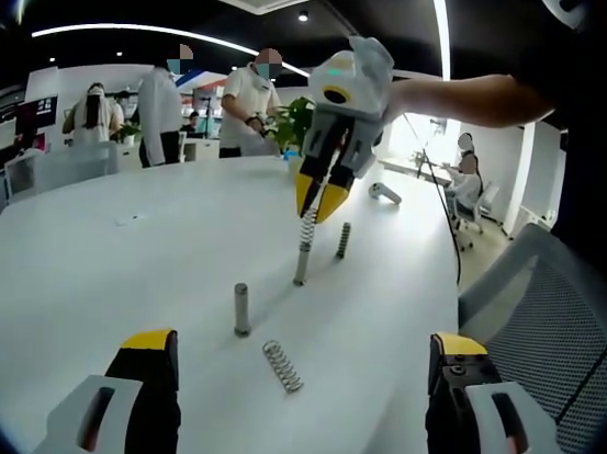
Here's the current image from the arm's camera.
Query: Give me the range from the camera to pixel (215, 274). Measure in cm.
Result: ~28.4 cm
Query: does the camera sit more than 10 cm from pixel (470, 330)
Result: yes
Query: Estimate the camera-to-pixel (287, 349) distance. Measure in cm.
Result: ~19.5 cm
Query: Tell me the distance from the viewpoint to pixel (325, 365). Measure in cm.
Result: ~18.2 cm
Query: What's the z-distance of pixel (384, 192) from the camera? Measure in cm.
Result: ~76.4 cm
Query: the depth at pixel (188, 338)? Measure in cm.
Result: ~18.3 cm
